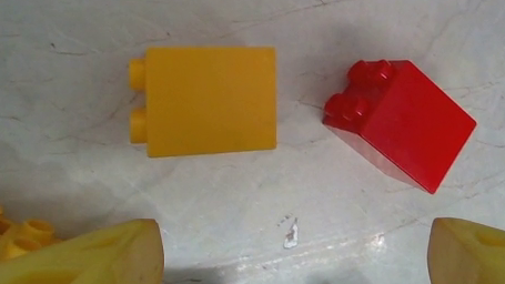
Operator: The arm sets a ruler down so it separates the yellow lego located at 209,101 from the red lego located at 400,123. Which side of the ruler is the yellow lego located at 209,101 on in the image, right or left?
Robot: left
Operator: If this photo were flipped top to bottom, would the yellow lego located at 209,101 appear to the left or right of the red lego located at 400,123?
Robot: left
